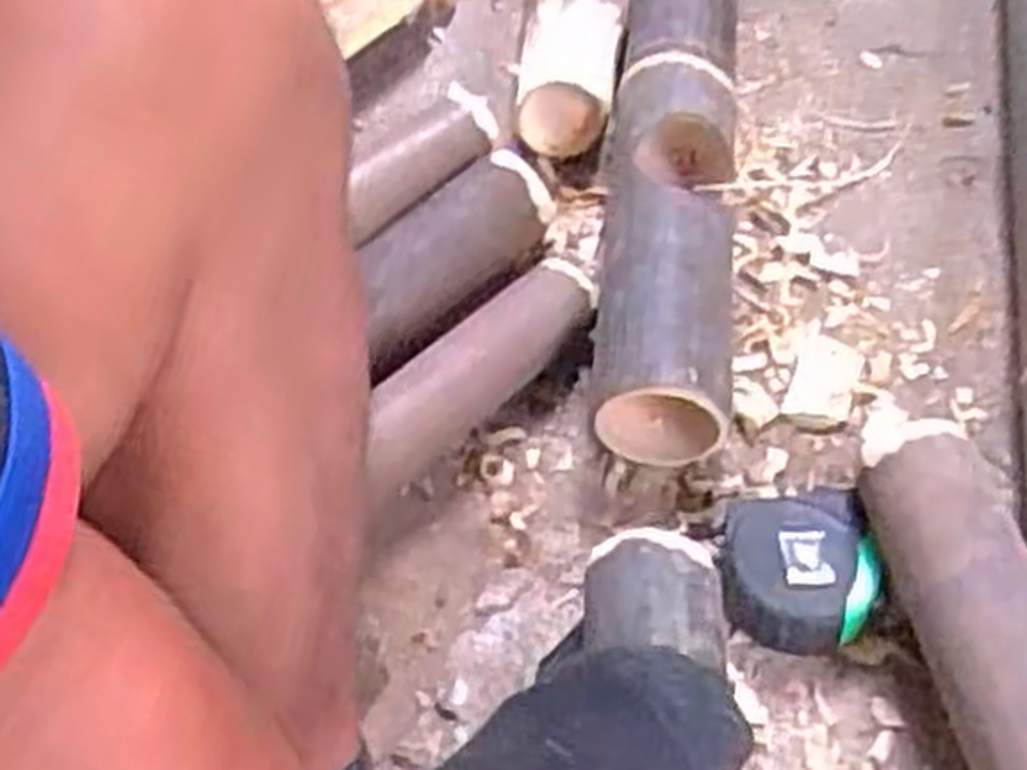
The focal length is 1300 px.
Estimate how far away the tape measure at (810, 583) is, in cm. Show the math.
Edge pixels: (718, 568), (882, 568)
Actual span ≈ 8.3 cm
Span in the image = 882 - 718 = 164 px
Distance = focal length · actual span / span in the image = 1300 · 8.3 / 164 = 65.8 cm
